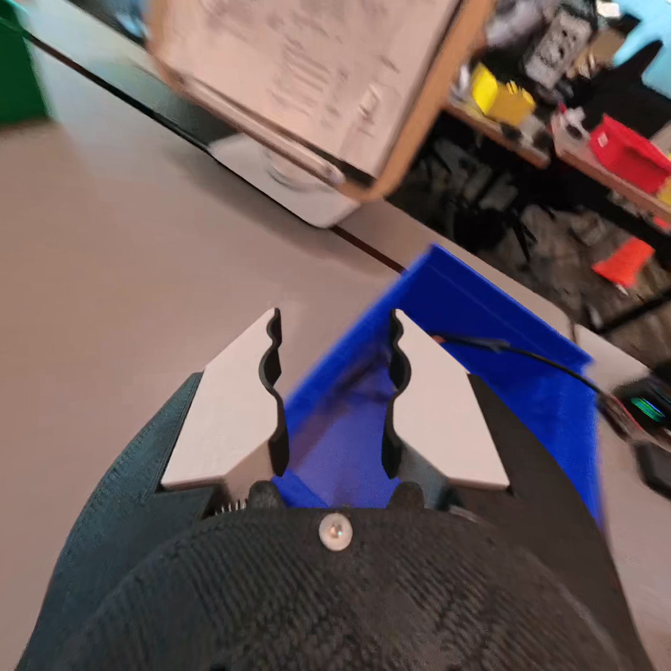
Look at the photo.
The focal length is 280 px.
[INFO] more distant of the point at x=227, y=590 / the point at x=624, y=199: point at x=624, y=199
[INFO] the point at x=623, y=145 z distance from camera (cm): 114.1
[INFO] closer to camera (the point at x=499, y=248 vs the point at x=537, y=445): point at x=537, y=445
